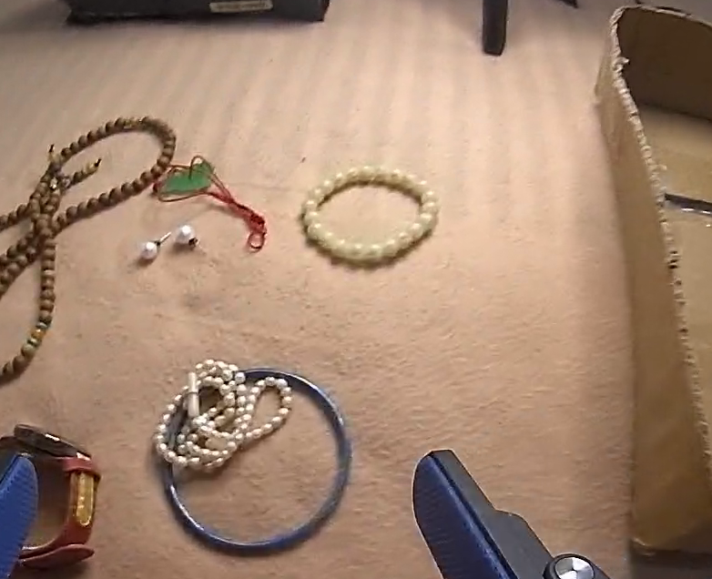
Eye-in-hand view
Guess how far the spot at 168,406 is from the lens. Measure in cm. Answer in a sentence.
Seen from the camera, the spot at 168,406 lies at a depth of 21.0 centimeters.

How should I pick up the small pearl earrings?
Grip them one at a time, gently and by the pearl, so the thin posts don't bend.

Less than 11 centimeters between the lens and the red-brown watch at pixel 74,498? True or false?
False.

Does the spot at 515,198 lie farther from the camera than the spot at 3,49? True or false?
False.

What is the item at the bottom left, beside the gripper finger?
It is a watch with a reddish-brown strap.

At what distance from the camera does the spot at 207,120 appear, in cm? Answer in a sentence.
The camera sees the spot at 207,120 at a depth of 30.8 centimeters.

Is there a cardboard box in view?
Yes, there is a cardboard box in view.

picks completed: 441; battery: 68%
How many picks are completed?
441 picks have been completed.

